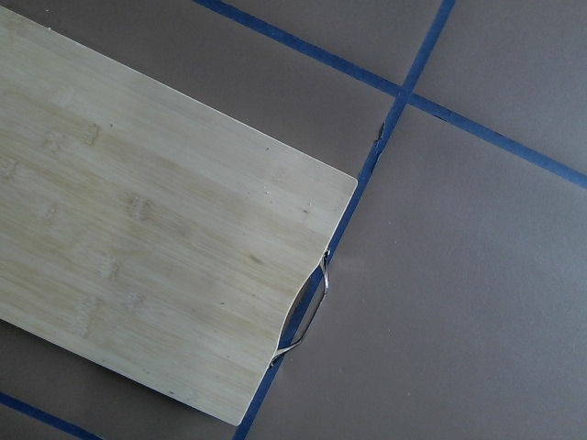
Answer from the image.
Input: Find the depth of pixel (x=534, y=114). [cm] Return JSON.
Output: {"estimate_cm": 37.2}
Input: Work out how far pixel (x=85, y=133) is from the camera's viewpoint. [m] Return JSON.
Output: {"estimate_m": 0.357}
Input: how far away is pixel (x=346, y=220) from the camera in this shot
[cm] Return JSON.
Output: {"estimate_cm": 37.3}
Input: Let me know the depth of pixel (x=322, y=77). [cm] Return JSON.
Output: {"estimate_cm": 36.6}
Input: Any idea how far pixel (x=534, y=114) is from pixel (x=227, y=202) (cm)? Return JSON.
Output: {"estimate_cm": 28.0}
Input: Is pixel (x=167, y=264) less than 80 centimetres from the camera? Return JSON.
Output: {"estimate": true}
